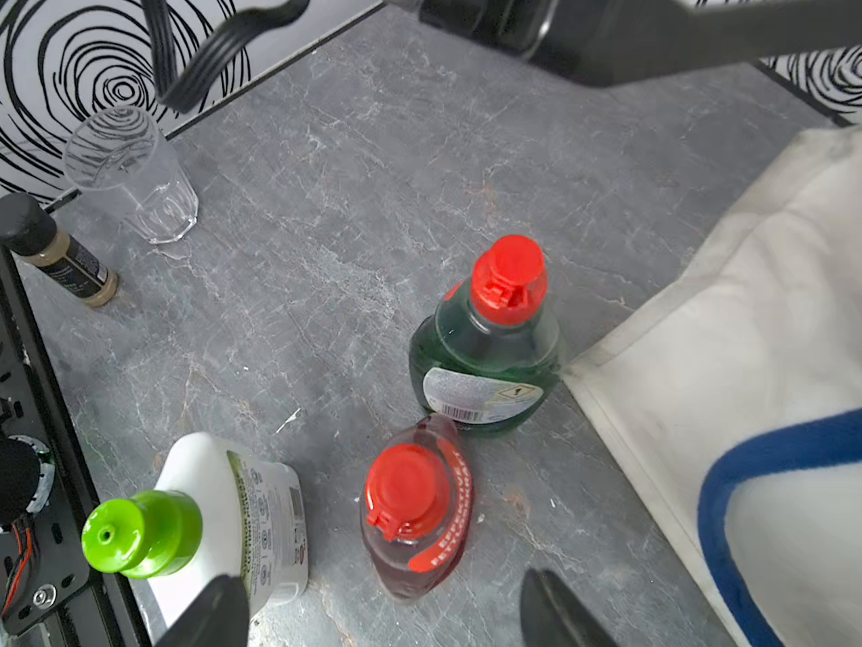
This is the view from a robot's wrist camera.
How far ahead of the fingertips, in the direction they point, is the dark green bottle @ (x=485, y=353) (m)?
About 0.121 metres.

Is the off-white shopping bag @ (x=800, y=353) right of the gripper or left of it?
Hmm, right.

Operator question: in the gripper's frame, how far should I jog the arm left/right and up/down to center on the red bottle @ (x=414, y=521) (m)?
It's 0.009 metres to the right and 0.029 metres down in the gripper's frame.

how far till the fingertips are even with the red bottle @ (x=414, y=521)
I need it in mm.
It's 44 millimetres.

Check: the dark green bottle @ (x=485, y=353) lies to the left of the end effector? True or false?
false

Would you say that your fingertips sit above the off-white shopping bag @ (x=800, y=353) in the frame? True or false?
False.

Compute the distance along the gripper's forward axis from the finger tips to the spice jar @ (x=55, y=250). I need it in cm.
The spice jar @ (x=55, y=250) is 29.0 centimetres ahead.

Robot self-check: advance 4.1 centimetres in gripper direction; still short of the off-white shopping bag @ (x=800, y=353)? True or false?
true

